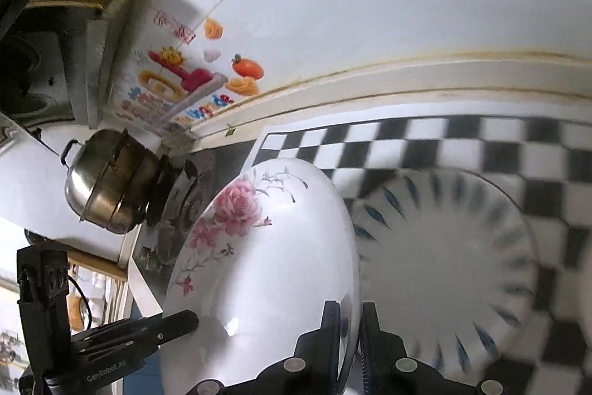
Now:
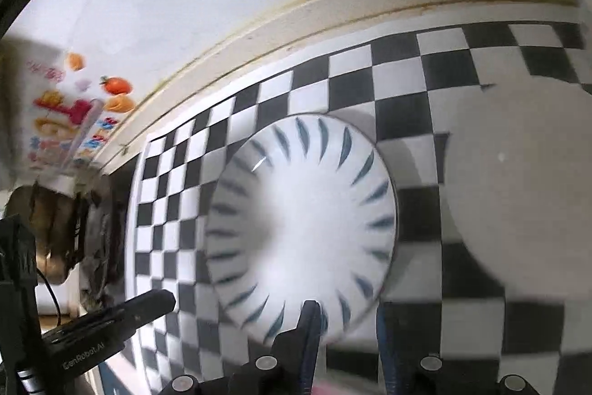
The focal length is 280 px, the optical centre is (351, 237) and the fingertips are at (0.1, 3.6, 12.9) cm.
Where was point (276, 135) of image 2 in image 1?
[432, 181]
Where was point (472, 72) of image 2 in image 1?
out of view
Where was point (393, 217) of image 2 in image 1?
[528, 288]
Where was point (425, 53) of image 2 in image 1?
[569, 145]
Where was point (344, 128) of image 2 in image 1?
[500, 195]
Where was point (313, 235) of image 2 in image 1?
[448, 282]
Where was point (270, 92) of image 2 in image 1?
[420, 132]
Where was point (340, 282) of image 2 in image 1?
[461, 329]
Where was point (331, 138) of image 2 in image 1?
[486, 201]
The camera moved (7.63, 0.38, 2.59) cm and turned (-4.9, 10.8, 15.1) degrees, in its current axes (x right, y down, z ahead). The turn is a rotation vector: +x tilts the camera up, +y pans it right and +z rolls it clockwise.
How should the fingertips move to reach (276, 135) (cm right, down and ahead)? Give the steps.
Same point in image 1: (432, 181)
Lens distortion: too large to triangulate
Depth by eye ≈ 23.7 cm
Right of the camera ≈ -6.8 cm
Down from the camera ≈ -9.2 cm
Offset = (right, down, depth) - fingertips = (-6.8, -9.2, 23.7) - (0.1, 3.6, 12.9) = (-6.9, -12.8, 10.8) cm
If I closed now, would that point be between the fingertips? no
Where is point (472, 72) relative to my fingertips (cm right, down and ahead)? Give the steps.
Same point in image 1: out of view, so can't triangulate
Depth by eye ≈ 18.1 cm
Right of the camera ≈ 9.7 cm
Down from the camera ≈ -13.2 cm
Offset = (right, down, depth) - fingertips = (9.7, -13.2, 18.1) - (0.1, 3.6, 12.9) = (9.6, -16.8, 5.2) cm
If I closed now, would that point be between the fingertips? no
